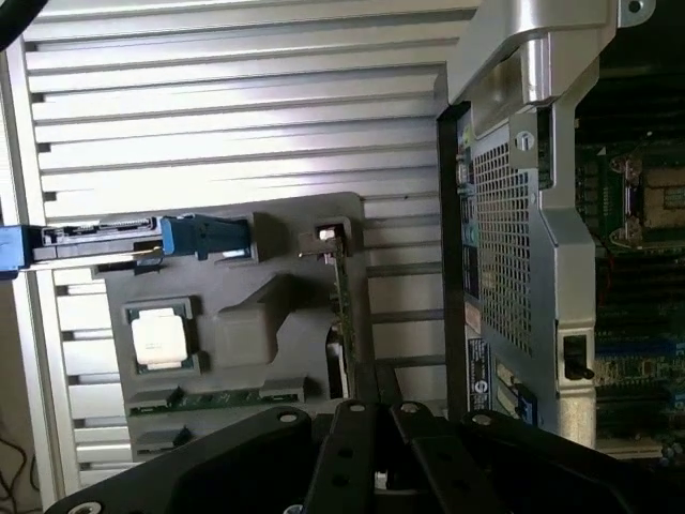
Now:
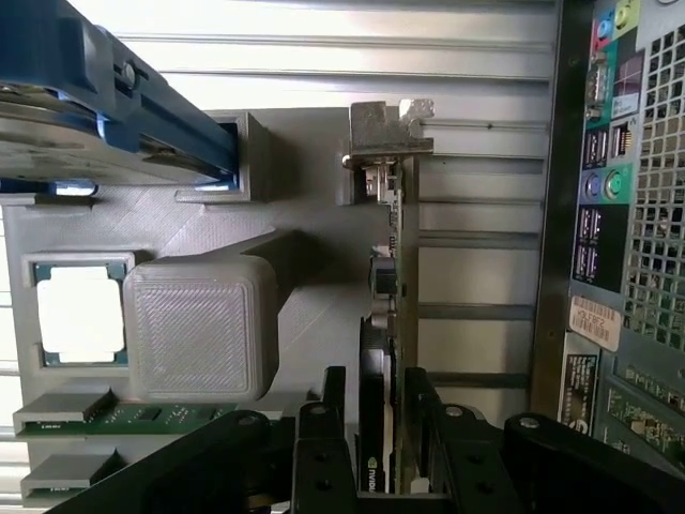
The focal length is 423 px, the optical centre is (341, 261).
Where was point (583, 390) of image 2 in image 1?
[481, 361]
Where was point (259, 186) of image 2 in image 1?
[263, 253]
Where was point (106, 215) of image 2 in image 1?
[169, 275]
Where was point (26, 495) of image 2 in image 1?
[135, 454]
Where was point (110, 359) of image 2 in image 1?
[179, 365]
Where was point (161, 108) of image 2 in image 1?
[214, 238]
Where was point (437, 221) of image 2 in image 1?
[378, 259]
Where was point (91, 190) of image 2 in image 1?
[158, 260]
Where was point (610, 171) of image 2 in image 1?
[470, 227]
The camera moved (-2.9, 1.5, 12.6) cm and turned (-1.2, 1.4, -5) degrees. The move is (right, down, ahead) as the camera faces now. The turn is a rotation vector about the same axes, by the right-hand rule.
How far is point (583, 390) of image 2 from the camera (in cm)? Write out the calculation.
In image 1: (481, 361)
Lens distortion: small
With the camera's turn undone = (481, 361) rotated by (1.2, -1.4, 5) degrees = (460, 362)
Shift in x = 460 - 583 = -123 px
Pixels from centre = 460 - 341 = 119 px
Depth = (focal length * move right - pixels from centre * move ahead) / shift = (423 * (-2.9) - 119 * 12.6) / (-123) = (-1226.7 - 1499.4) / (-123) = -2726.1 / (-123) = 22.2 cm
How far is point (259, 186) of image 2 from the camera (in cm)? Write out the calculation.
In image 1: (263, 253)
Lens distortion: small
With the camera's turn undone = (263, 253) rotated by (1.2, -1.4, 5) degrees = (254, 237)
Shift in y = 237 - 186 = 51 px
Pixels from centre = 237 - 261 = -24 px
Depth = (focal length * move down - pixels from centre * move ahead) / shift = (423 * 1.5 - (-24) * 12.6) / 51 = (634.5 - (-302.4)) / 51 = 936.9 / 51 = 18.4 cm
